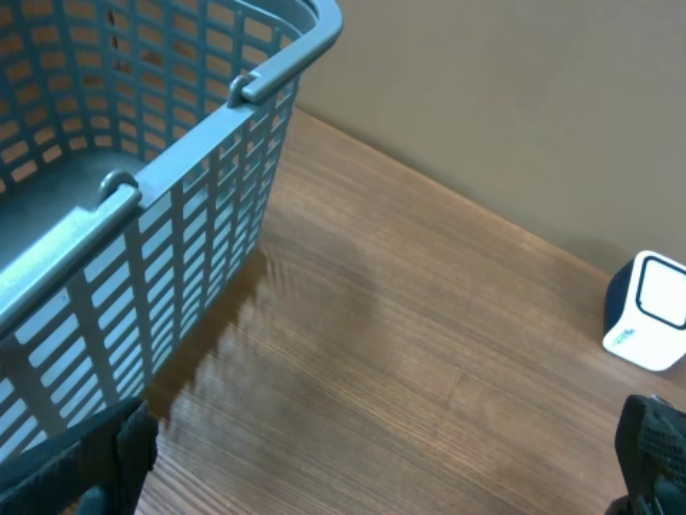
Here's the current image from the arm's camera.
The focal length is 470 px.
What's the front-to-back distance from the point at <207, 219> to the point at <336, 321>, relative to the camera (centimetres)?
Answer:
18.5 cm
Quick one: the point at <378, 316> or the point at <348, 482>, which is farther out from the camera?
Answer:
The point at <378, 316>
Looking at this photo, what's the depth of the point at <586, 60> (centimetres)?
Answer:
51.4 cm
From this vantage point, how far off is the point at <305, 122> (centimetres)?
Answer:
72.8 cm
